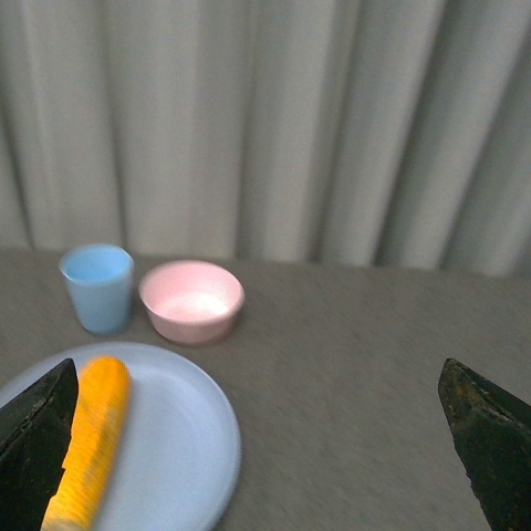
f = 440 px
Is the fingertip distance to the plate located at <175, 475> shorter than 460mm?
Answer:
Yes.
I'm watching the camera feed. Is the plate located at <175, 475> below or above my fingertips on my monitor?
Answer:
Below.
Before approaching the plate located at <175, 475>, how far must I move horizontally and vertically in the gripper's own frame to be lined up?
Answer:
Left 41mm, down 265mm.
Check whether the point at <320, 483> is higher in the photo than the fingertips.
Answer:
No.
